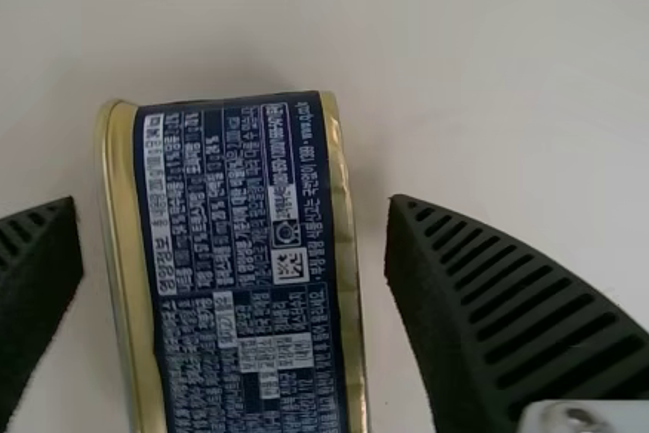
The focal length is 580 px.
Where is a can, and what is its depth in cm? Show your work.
Position in the image: (249, 315)
Endpoints: (116, 316), (359, 292)
Size in the image = √((359 - 116)² + (316 - 292)²) = 244 px
Actual size ≈ 5.5 cm
Depth = focal length × actual size / size in the image = 580 × 5.5 / 244 = 13.1 cm
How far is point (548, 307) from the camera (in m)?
0.093
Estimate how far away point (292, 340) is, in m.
0.130
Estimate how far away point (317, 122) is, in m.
0.126
